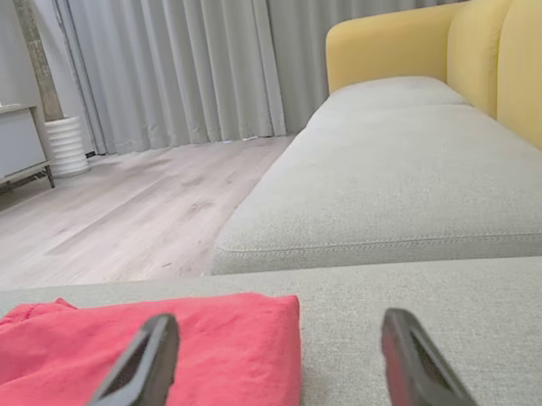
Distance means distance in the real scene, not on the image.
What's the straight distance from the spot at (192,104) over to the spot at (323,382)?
approx. 3792 mm
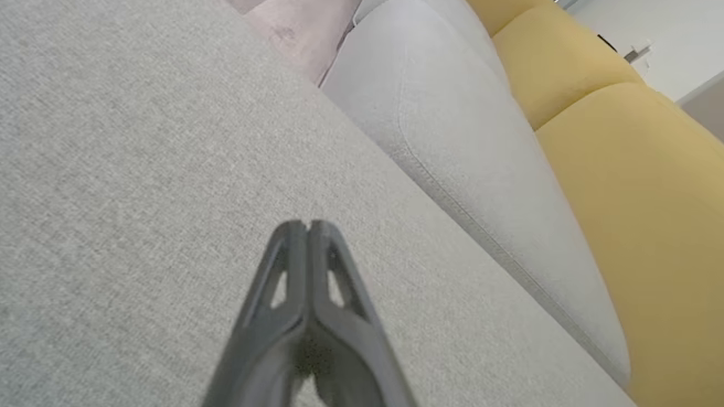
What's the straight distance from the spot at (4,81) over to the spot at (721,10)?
approx. 2476 mm
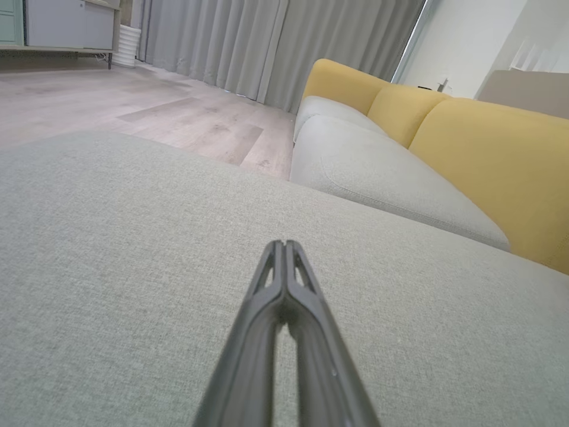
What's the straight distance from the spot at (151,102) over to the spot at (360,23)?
approx. 2470 mm
